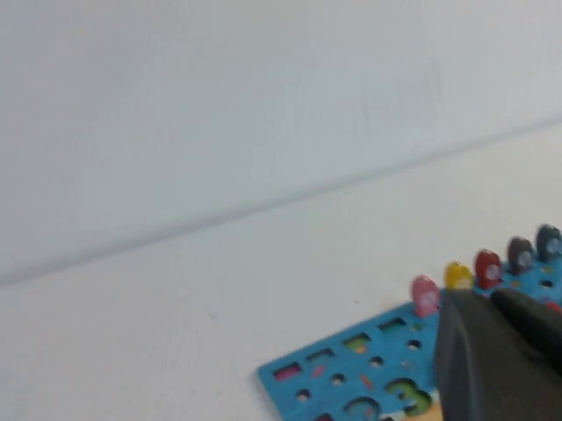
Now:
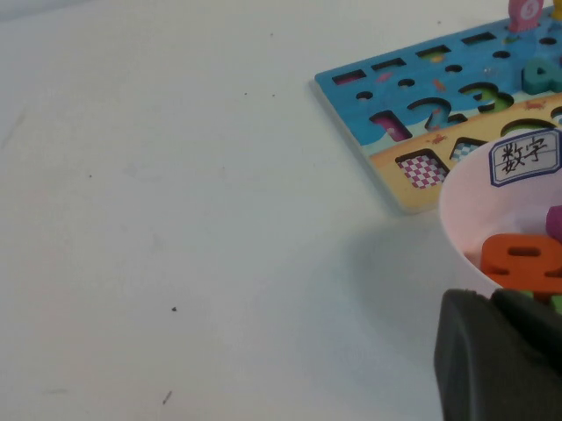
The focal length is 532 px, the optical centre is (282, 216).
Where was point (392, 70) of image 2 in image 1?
[323, 362]
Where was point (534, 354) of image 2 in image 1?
on the gripper
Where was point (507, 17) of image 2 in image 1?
[411, 300]
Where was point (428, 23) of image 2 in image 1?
[348, 304]
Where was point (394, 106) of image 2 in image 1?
[331, 407]
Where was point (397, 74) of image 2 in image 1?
[328, 367]
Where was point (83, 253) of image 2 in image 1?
out of view
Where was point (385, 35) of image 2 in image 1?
[314, 318]
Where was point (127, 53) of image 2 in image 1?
[75, 344]
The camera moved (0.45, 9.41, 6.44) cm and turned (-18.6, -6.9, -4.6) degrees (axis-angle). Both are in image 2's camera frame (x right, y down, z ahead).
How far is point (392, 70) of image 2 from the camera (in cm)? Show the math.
In image 1: (323, 362)
Lens distortion: small
With the camera's turn undone = (323, 362) rotated by (18.6, 6.9, 4.6) degrees = (381, 192)
Shift in y = 192 - 70 = 122 px
Pixels from centre = 192 - 216 = -24 px
Depth = (focal length * move down - pixels from centre * move ahead) / shift = (532 * 9.41 - (-24) * 6.44) / 122 = (5006.12 - (-154.56)) / 122 = 5160.68 / 122 = 42.3 cm
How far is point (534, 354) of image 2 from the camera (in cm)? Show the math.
In image 1: it moves with the camera, so can't triangulate
Estimated depth ~ 8.4 cm
